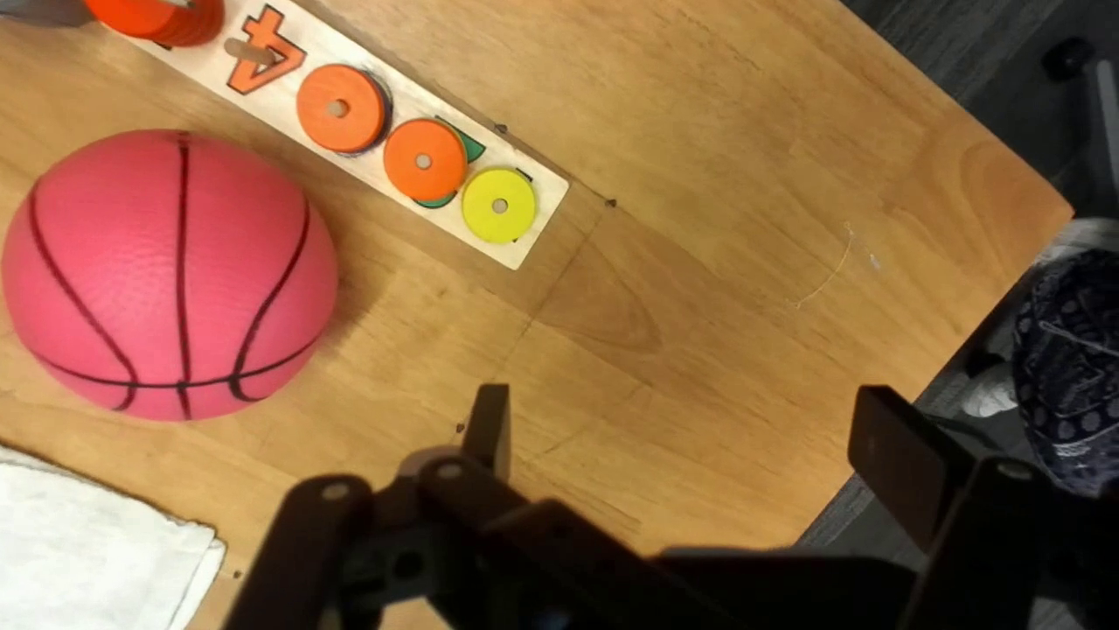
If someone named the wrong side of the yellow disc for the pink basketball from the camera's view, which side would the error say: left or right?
Right
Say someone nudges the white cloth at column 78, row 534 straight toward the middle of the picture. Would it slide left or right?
Right
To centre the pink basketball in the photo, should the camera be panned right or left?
Left
